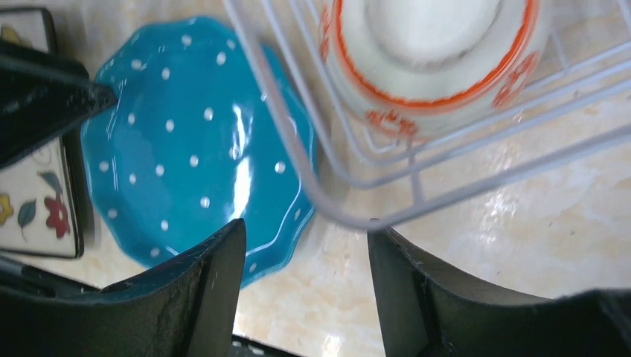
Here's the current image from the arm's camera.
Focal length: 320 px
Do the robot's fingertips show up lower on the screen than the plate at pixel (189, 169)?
yes
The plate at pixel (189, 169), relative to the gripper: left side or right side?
left
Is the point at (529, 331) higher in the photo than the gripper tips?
no
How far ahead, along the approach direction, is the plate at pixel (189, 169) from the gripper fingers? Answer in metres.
around 0.086 m
